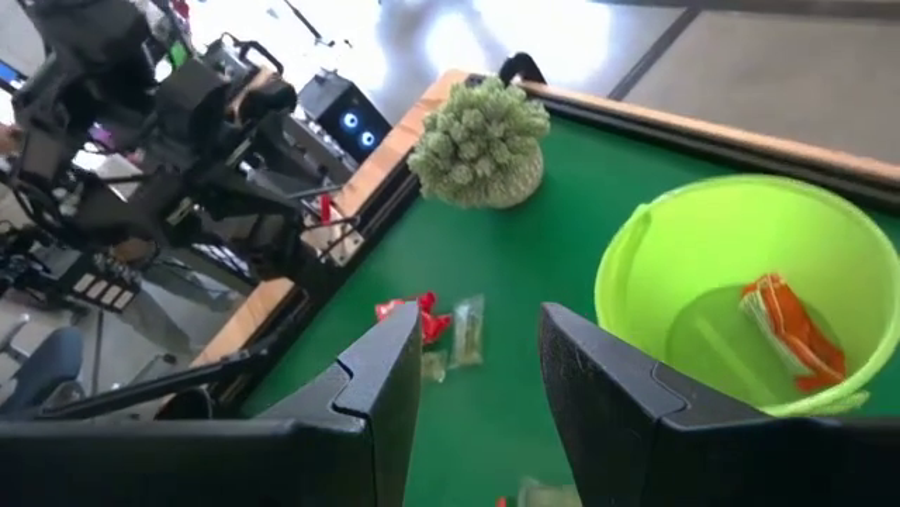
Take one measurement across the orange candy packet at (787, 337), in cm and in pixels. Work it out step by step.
True size ≈ 3.0 cm
Edges: (775, 347), (812, 321)
Size in the image = √((812 - 775)² + (347 - 321)²) = 45 px
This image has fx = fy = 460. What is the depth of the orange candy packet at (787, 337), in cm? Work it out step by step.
Depth = focal length · true size / size in the image = 460 · 3.0 / 45 = 30.7 cm
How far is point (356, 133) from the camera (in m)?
2.089
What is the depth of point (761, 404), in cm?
30.8
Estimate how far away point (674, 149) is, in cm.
45.3
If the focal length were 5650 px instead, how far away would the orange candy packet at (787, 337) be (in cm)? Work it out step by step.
Depth = focal length · true size / size in the image = 5650 · 3.0 / 45 = 376.7 cm
